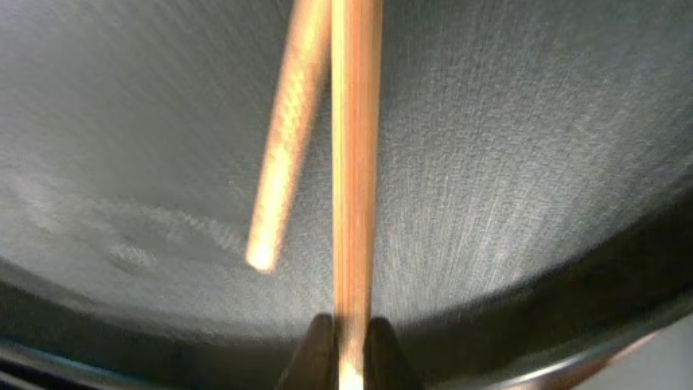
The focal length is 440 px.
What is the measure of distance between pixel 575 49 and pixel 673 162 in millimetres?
42

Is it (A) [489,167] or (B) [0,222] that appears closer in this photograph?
(A) [489,167]

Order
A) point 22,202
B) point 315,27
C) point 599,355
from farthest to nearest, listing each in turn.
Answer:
point 22,202
point 599,355
point 315,27

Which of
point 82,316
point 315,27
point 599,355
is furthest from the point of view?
point 82,316

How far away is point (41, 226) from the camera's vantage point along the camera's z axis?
156mm

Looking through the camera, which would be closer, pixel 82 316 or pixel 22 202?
pixel 22 202

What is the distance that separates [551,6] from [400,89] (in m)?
0.038

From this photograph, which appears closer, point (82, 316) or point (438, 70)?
point (438, 70)

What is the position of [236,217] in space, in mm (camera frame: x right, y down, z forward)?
(-35, 7, 141)

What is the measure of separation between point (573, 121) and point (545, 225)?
3.3 centimetres

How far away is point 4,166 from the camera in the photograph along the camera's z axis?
0.143 metres

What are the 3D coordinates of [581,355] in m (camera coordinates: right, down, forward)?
(0.071, 0.048, 0.132)

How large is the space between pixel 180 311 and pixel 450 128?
0.125 m

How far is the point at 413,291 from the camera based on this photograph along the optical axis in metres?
0.149

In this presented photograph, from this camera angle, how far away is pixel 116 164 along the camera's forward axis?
0.446ft

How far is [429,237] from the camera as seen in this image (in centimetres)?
13.5

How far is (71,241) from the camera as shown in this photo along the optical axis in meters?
0.159

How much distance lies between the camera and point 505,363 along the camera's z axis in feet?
0.471

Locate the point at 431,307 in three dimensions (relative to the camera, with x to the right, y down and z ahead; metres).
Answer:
(0.029, 0.039, 0.151)

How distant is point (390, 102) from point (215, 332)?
120mm

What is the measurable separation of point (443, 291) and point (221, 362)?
99mm

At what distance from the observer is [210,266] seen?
15.6 cm

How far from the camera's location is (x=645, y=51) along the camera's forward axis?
0.097m
